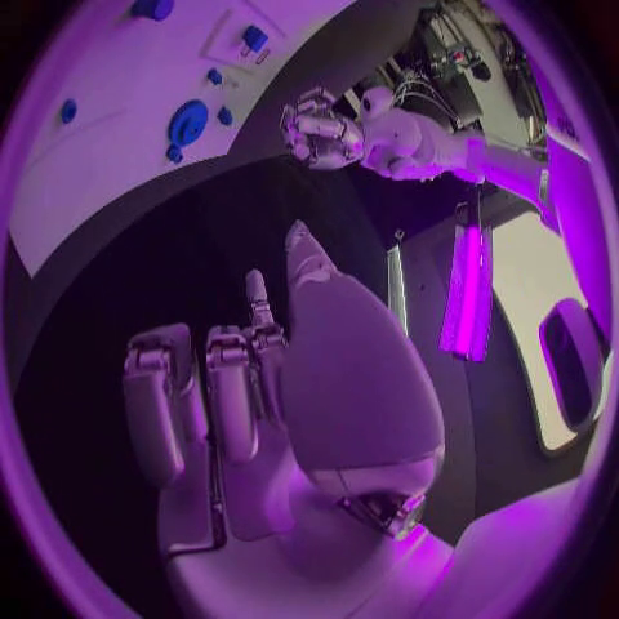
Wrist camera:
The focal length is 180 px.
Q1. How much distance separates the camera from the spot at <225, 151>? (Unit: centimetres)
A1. About 28.7 cm from the camera.

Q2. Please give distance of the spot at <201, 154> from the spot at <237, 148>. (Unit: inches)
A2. About 5.0 in apart.

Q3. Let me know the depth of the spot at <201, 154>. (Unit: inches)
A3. I'd say 9.2 in.

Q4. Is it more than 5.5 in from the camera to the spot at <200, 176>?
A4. Yep

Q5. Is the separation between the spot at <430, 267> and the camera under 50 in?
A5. Nope

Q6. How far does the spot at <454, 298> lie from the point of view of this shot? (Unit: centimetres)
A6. 38.1 cm, roughly.

